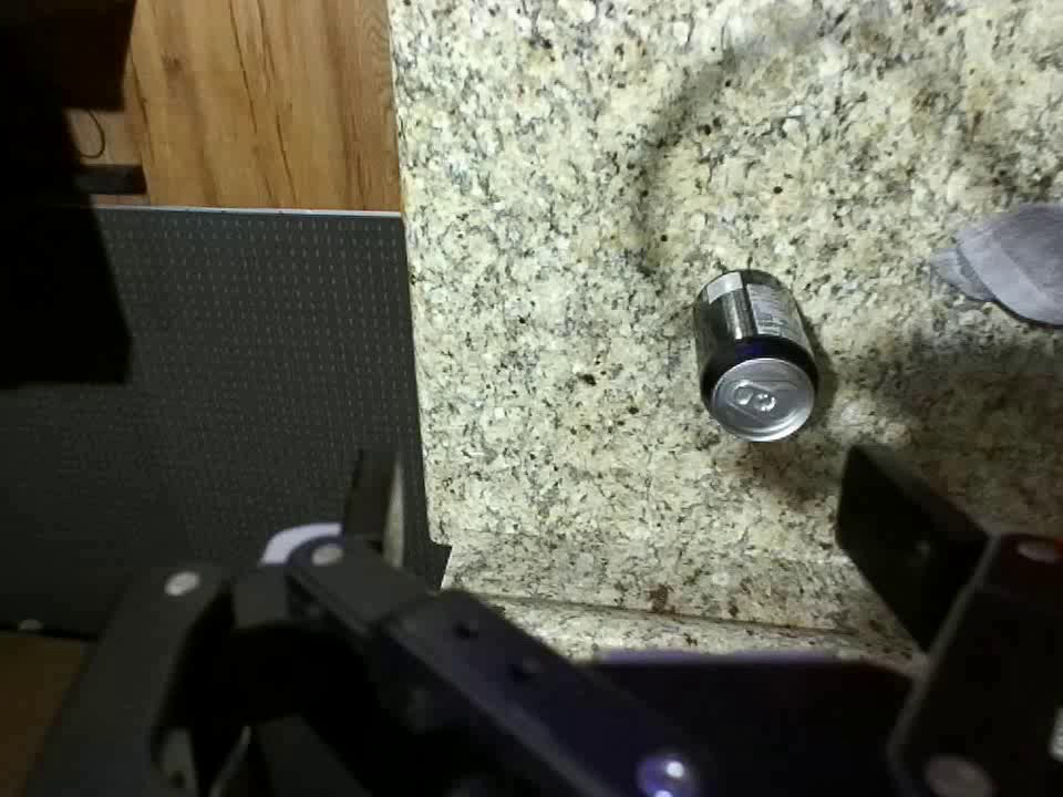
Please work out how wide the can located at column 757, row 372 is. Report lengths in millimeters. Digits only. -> 61
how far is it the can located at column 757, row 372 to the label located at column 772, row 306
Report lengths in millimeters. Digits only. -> 61
